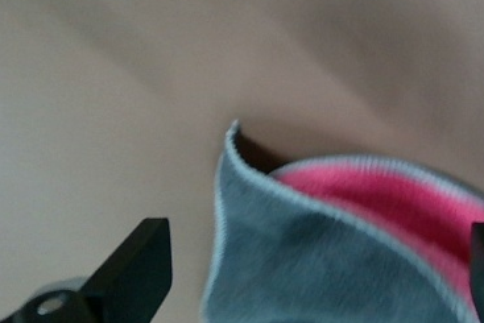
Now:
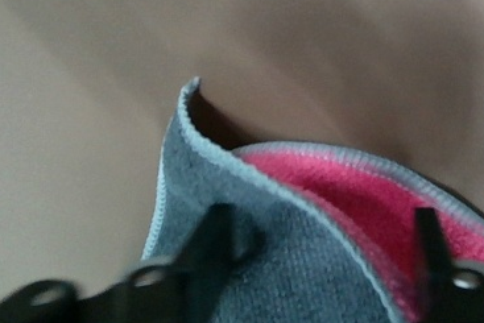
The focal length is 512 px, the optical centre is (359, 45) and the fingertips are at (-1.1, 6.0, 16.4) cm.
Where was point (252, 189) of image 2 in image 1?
[291, 205]
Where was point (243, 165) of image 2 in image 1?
[282, 187]
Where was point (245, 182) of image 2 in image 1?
[286, 200]
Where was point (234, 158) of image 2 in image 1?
[274, 182]
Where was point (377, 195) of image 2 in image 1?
[389, 190]
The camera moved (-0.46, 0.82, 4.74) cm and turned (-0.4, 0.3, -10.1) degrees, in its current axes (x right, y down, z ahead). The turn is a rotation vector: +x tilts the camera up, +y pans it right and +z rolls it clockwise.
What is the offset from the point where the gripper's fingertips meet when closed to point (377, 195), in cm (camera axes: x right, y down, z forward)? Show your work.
Match in image 1: (389, 190)
Lens distortion: small
Without the rotation = (389, 190) rotated by (0.4, -0.3, 10.1) degrees = (361, 189)
Shift in x = 361 - 377 = -16 px
Pixels from centre = 361 - 359 = 2 px
Depth = (focal length * move right - pixels from centre * move ahead) / shift = (512 * (-0.46) - 2 * 4.74) / (-16) = (-235.52 - 9.48) / (-16) = -245 / (-16) = 15.3 cm
Right of the camera = (x - centre x) * depth / focal length = (377 - 359) * 15.3 / 512 = 0.5 cm
Down from the camera = (y - centre y) * depth / focal length = (195 - 45) * 15.3 / 512 = 4.5 cm
From the fingertips = (right, down, depth) - fingertips = (0.5, 4.5, 15.3) - (-1.1, 6.0, 16.4) = (1.6, -1.5, -1.1) cm
Would closing now pinch that exact spot? maybe
